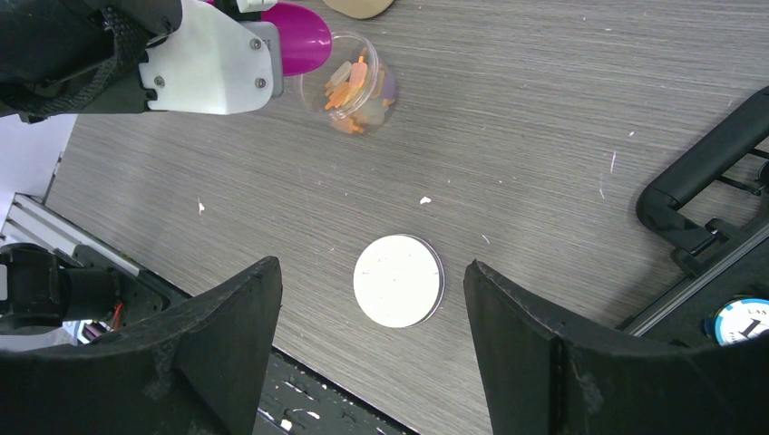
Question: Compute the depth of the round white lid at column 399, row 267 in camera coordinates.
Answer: Seen from the camera, the round white lid at column 399, row 267 lies at a depth of 34.8 centimetres.

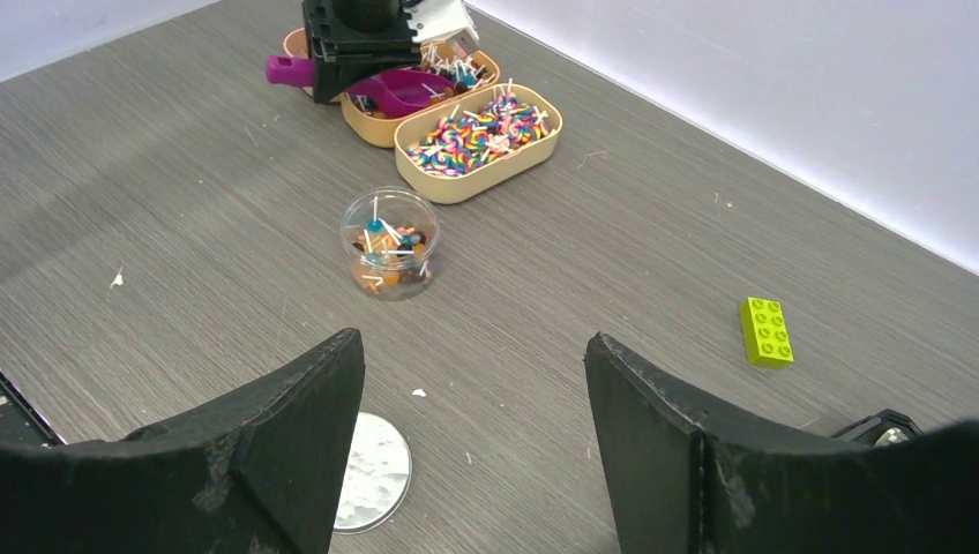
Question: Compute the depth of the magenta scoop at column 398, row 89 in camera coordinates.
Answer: Seen from the camera, the magenta scoop at column 398, row 89 lies at a depth of 53.9 centimetres.

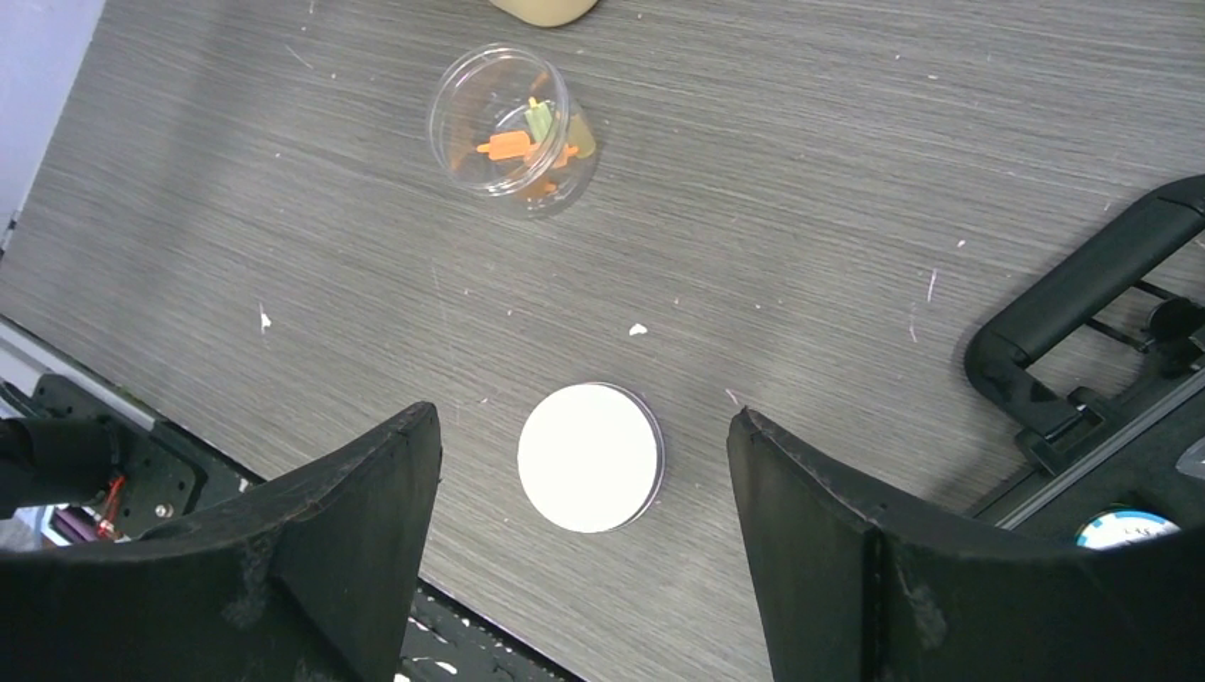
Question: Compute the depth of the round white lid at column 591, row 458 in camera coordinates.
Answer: Seen from the camera, the round white lid at column 591, row 458 lies at a depth of 34.1 centimetres.

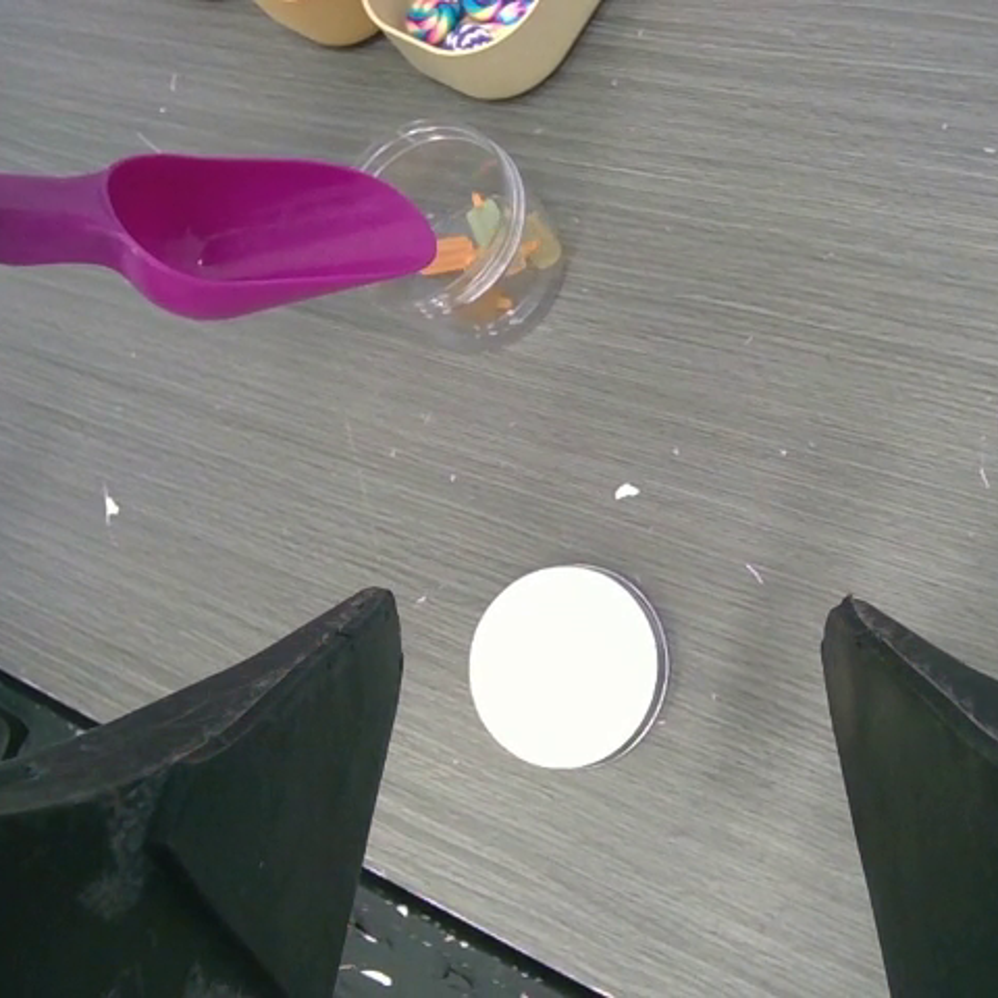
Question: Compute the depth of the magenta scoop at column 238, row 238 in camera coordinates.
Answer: Seen from the camera, the magenta scoop at column 238, row 238 lies at a depth of 33.5 centimetres.

